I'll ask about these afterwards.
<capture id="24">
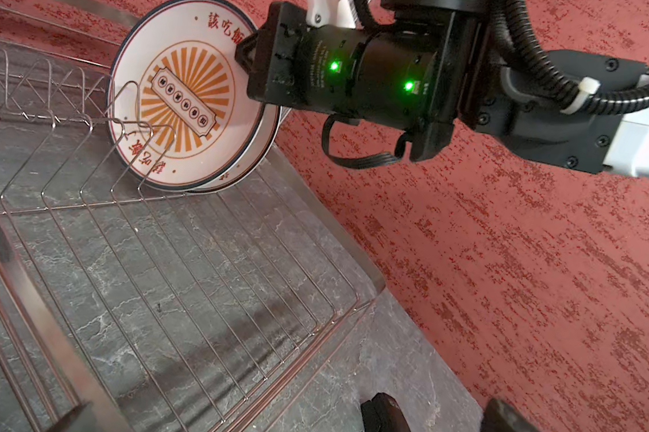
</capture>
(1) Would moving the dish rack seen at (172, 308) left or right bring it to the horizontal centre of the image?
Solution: Right.
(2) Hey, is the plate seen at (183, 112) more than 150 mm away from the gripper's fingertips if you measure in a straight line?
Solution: Yes.
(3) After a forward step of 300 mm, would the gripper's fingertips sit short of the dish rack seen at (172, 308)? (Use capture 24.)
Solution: No.
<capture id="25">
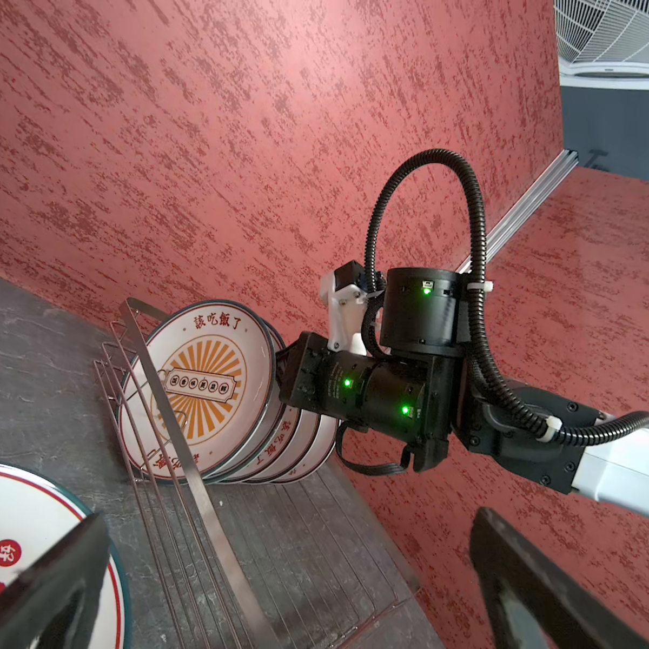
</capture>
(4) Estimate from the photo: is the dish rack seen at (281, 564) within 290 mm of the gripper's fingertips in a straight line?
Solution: No.
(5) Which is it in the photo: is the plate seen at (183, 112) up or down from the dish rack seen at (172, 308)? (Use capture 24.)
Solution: Up.
